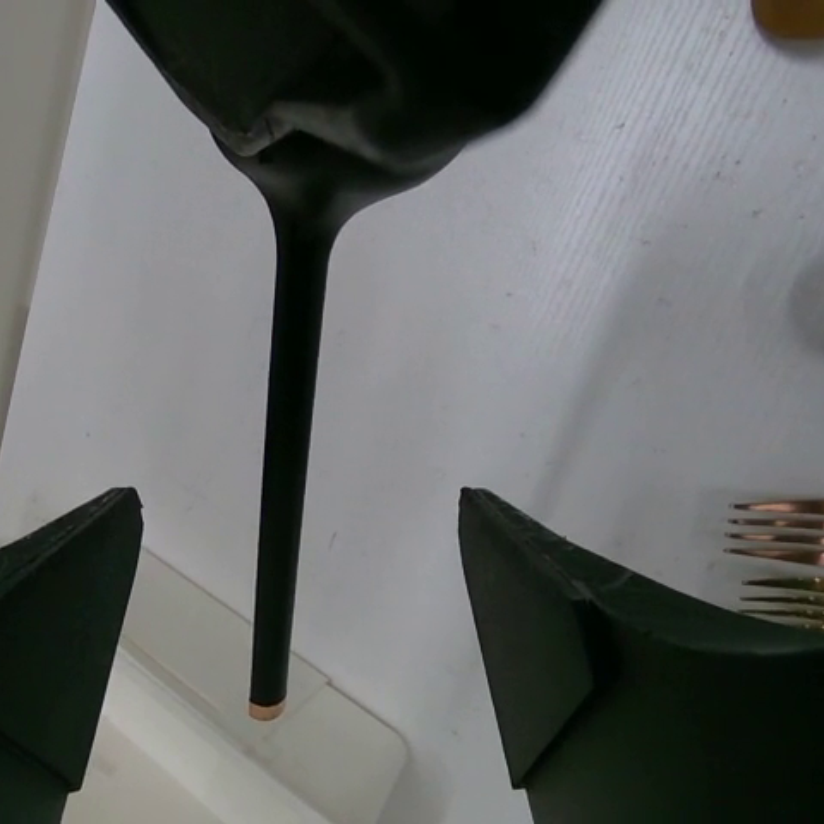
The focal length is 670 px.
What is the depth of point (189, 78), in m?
0.074
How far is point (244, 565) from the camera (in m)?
0.391
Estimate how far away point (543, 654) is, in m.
0.090
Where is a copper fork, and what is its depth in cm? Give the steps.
Position in the image: (817, 533)
Endpoints: (794, 502), (794, 562)
Size in pixels = 562 - 502 = 60 px
Actual size ≈ 2.3 cm
Distance = focal length * actual size / size in pixels = 670 * 2.3 / 60 = 25.7 cm
